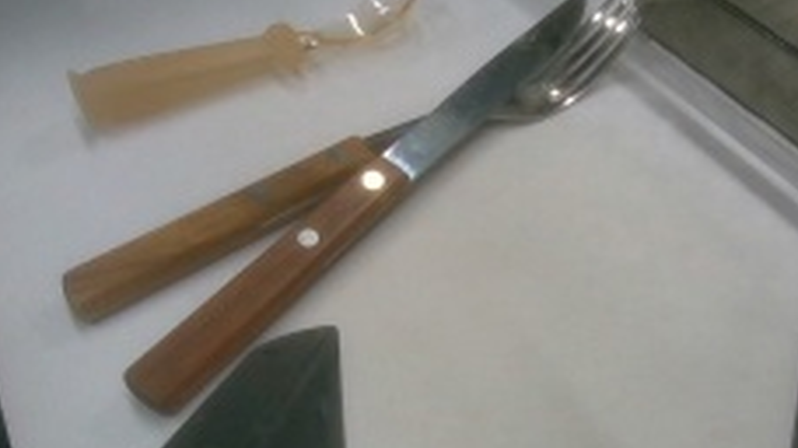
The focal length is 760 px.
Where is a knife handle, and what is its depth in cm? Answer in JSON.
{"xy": [204, 344], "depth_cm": 20.1}
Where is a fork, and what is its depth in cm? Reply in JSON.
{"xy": [218, 229], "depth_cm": 22.4}
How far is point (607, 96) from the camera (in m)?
0.262
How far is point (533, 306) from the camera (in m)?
0.215
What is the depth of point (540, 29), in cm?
26.6
